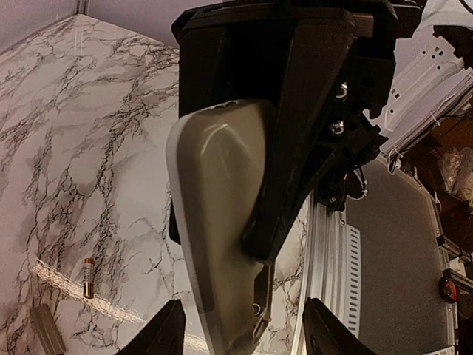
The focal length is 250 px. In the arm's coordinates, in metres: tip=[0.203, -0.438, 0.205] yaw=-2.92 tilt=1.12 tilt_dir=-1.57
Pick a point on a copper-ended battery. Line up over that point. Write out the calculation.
Copper-ended battery: pixel (89, 262)
Going straight down, the gripper lands at: (243, 312)
Gap right in the picture ≈ -0.100 m
Gap up in the picture ≈ 0.055 m
Picture right, in the arm's axes = (cos(yaw), sin(yaw)) = (cos(-2.92), sin(-2.92)) = (-0.976, -0.220)
Picture up, in the arm's axes = (-sin(yaw), cos(yaw)) = (0.220, -0.976)
Move = gap right × picture right + gap up × picture up = -0.100 × (-0.976, -0.220) + 0.055 × (0.220, -0.976) = (0.110, -0.032) m
Goal = tip + move = (0.203, -0.438) + (0.110, -0.032) = (0.313, -0.470) m
Distance to move = √(0.110² + (-0.032)²) = 0.115 m
Already lined up (within 0.02 m)? 0.115 ≥ 0.02, so no
